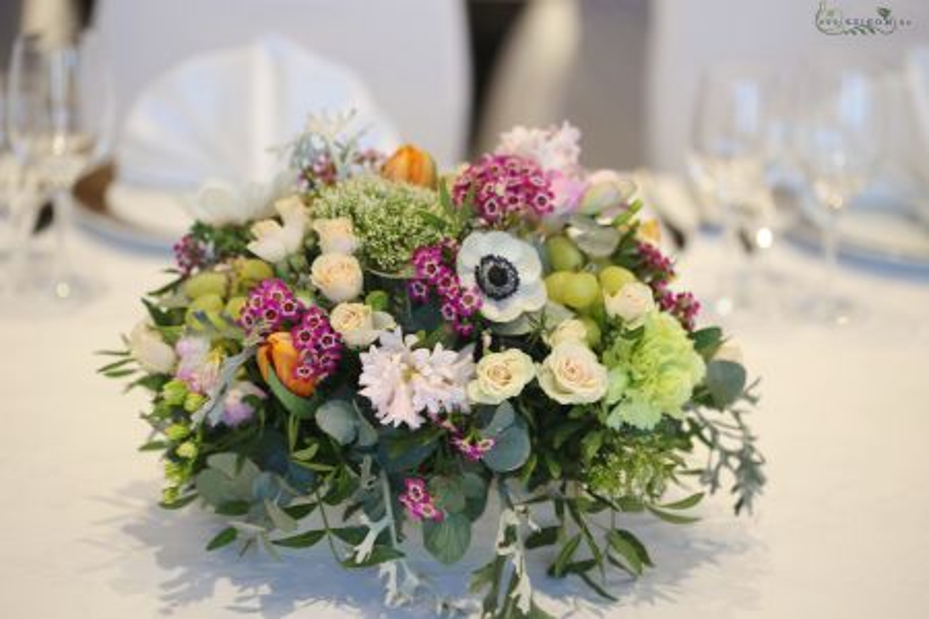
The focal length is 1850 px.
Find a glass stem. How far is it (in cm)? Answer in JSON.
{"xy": [62, 242], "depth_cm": 145.8}
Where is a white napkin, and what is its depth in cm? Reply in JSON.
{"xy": [228, 124], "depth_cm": 165.4}
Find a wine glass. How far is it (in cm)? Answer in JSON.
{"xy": [837, 161], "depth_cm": 138.9}
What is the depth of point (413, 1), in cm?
225.9
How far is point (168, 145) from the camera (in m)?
1.650
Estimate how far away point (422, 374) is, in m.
0.961
